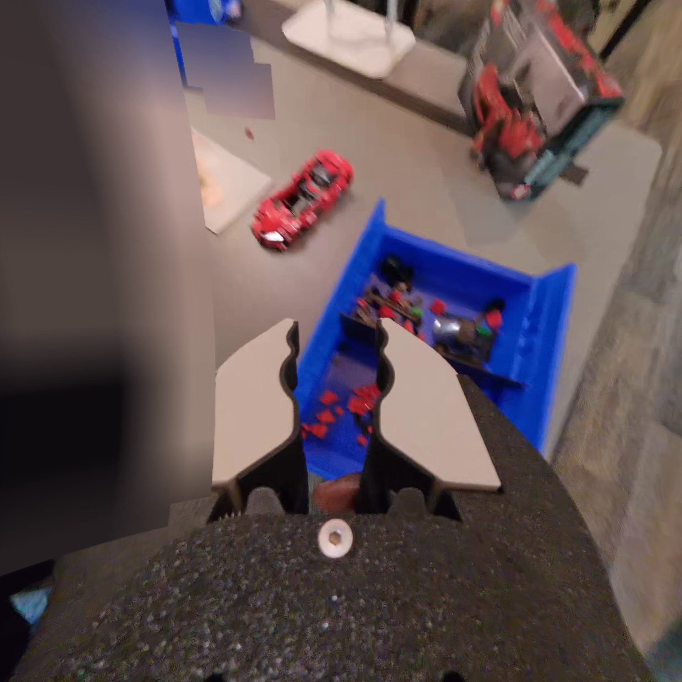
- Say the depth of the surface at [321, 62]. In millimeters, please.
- About 539 mm.
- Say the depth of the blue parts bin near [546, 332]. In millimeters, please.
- About 283 mm.
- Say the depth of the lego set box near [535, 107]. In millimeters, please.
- About 369 mm.
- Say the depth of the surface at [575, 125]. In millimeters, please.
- About 340 mm.
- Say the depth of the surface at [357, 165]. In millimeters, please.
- About 460 mm.
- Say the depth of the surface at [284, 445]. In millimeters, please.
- About 70 mm.
